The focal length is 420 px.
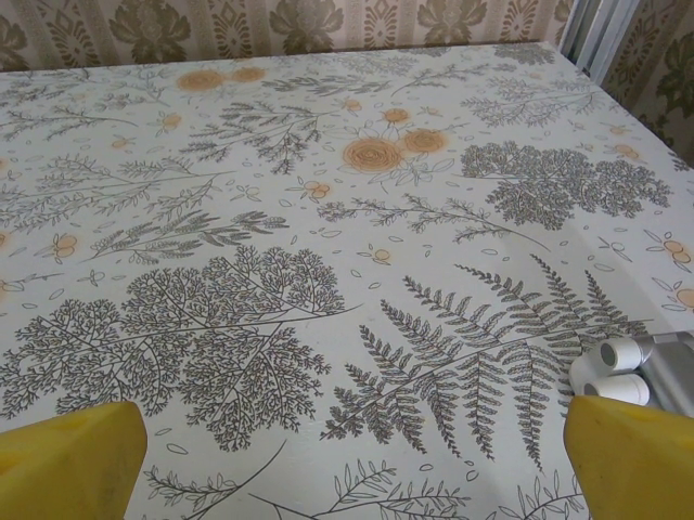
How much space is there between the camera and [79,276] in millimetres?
219

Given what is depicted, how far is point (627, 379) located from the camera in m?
0.160

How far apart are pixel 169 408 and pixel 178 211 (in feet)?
0.406

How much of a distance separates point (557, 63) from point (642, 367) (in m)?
0.336

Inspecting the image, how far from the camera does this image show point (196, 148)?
0.297 m

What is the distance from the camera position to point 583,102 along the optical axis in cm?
34.6

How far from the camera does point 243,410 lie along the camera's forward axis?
0.172 meters

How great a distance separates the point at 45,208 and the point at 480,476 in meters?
0.277

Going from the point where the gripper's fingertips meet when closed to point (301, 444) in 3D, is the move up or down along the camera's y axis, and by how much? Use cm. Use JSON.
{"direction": "down", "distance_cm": 3.6}

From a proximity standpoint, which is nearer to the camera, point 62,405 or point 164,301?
point 62,405

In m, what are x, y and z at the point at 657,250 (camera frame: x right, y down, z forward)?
(0.172, -0.005, 0.234)

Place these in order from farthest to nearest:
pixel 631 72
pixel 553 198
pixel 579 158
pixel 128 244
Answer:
1. pixel 631 72
2. pixel 579 158
3. pixel 553 198
4. pixel 128 244

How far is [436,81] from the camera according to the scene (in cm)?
36.8

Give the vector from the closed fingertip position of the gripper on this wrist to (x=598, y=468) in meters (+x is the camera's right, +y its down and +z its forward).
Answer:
(0.048, 0.006, -0.010)

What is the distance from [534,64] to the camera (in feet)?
1.290

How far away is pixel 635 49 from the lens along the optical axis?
15.63 inches

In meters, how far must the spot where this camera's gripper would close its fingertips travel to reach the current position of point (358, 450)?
0.079

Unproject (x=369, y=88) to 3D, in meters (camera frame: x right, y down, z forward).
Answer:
(0.016, -0.145, 0.358)

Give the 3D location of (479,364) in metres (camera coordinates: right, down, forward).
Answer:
(0.057, 0.046, 0.187)

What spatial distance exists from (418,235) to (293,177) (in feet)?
0.304

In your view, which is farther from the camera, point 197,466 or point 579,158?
point 579,158

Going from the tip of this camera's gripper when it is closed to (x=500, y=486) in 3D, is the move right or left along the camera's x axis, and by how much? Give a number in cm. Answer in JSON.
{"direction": "right", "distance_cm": 5.4}

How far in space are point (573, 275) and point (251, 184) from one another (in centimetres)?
19.6

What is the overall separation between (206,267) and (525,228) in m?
0.181

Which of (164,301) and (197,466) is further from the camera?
(164,301)

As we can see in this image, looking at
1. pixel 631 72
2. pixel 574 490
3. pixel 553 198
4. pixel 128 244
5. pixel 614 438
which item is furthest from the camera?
pixel 631 72

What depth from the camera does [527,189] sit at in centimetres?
27.0
